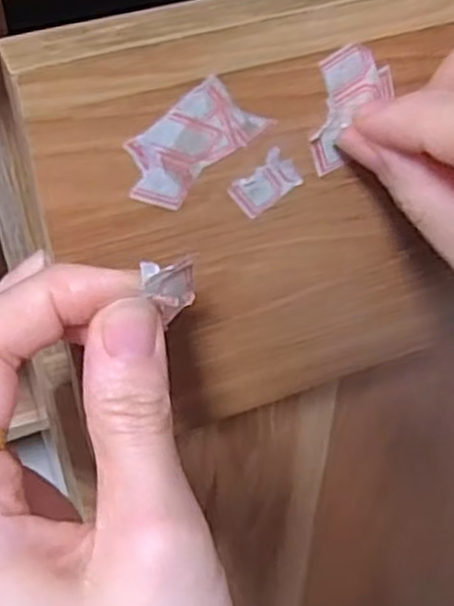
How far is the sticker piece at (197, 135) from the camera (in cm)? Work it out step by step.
Opposite edges: (130, 196), (234, 101)
True size ≈ 3.5 cm
Apparent size = sqrt((234 - 130)^2 + (196 - 101)^2) = 141 px
Focal length ≈ 750 px
Distance from the camera = focal length * true size / apparent size = 750 * 3.5 / 141 = 18.6 cm
